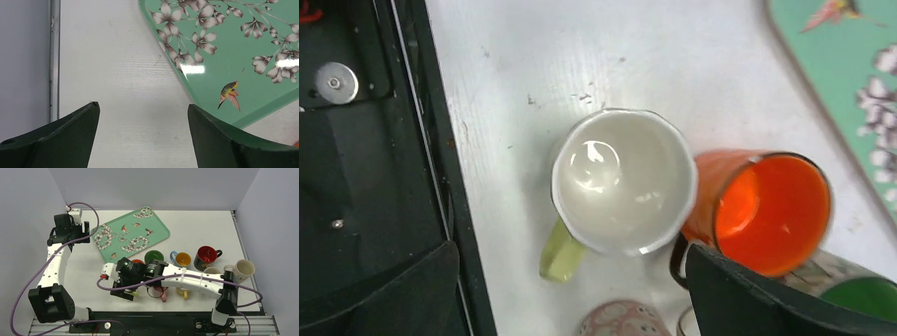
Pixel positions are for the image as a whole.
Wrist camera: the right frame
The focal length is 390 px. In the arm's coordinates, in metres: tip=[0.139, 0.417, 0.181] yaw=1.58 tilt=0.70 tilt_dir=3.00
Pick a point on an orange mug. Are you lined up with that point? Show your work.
Orange mug: at (768, 210)
Going straight down, the gripper lands at: (548, 186)
Gap right in the image: about 0.180 m
Gap up in the image: about -0.017 m
Image right, in the arm's axes = (cos(yaw), sin(yaw)) = (cos(1.58), sin(1.58)) = (-0.009, 1.000)
Image up, in the arm's axes = (-sin(yaw), cos(yaw)) = (-1.000, -0.009)
Move = gap right * image right + gap up * image up = 0.180 * (-0.009, 1.000) + (-0.017) * (-1.000, -0.009) = (0.015, 0.180) m
Target = tip + move = (0.139, 0.417) + (0.015, 0.180) = (0.154, 0.597) m
Length of the move = sqrt(0.015^2 + 0.180^2) = 0.181 m
Lined up (within 0.02 m)? 0.181 >= 0.02, so no
